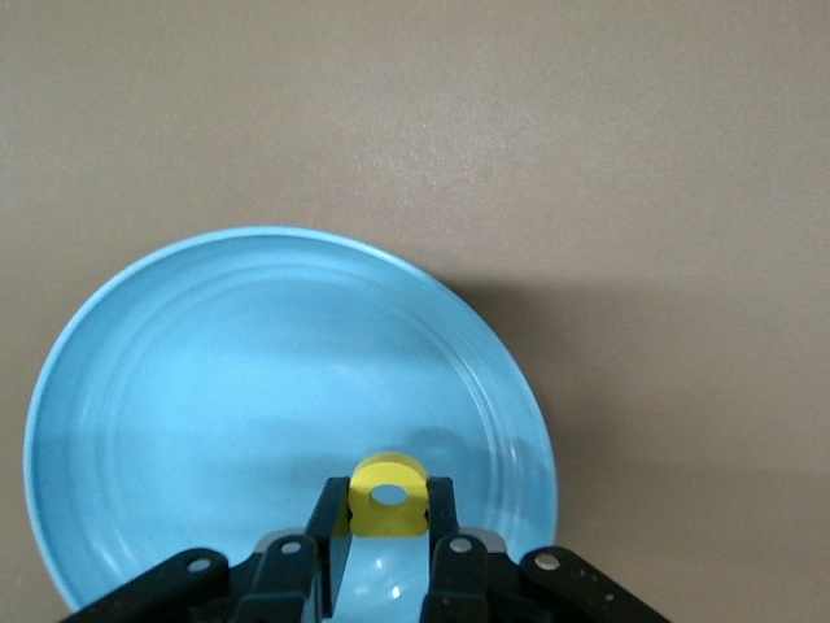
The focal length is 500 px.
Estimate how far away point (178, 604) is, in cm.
9.8
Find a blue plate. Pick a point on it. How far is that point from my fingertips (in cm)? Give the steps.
Where the fingertips would meet: pixel (387, 507), depth: about 16.4 cm
Blue plate: pixel (252, 360), depth: about 19.8 cm
Ahead = object depth - fingertip depth = 19.8 - 16.4 = 3.4 cm
Right of the fingertips: about -5.6 cm
Down from the fingertips: about -4.5 cm
Distance = sqrt(ahead^2 + right^2 + down^2) = sqrt(3.4^2 + (-5.6)^2 + (-4.5)^2) = 7.9 cm
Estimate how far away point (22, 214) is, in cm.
19.4
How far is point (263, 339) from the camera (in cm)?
19.6
